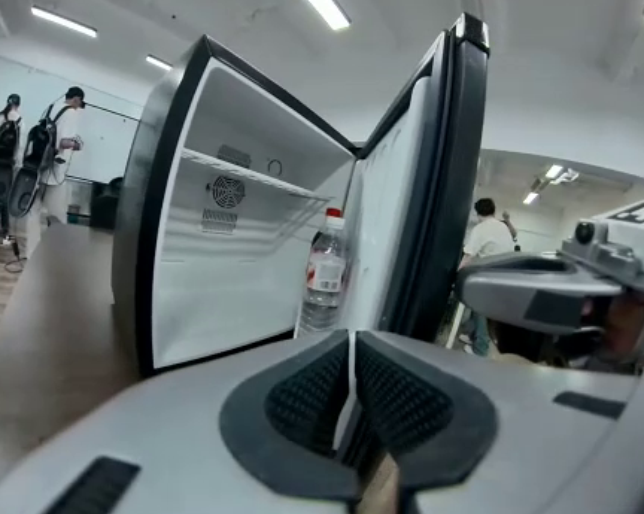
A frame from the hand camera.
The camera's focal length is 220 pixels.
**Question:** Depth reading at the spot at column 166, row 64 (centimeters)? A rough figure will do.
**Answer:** 268 centimeters

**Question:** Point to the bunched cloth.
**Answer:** I don't see the bunched cloth anywhere in the frame.

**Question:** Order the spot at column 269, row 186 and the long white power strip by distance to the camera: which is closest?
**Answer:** I don't see the long white power strip anywhere in the frame.

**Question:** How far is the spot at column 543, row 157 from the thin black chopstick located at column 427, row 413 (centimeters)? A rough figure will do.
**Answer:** I can't spot any thin black chopstick.

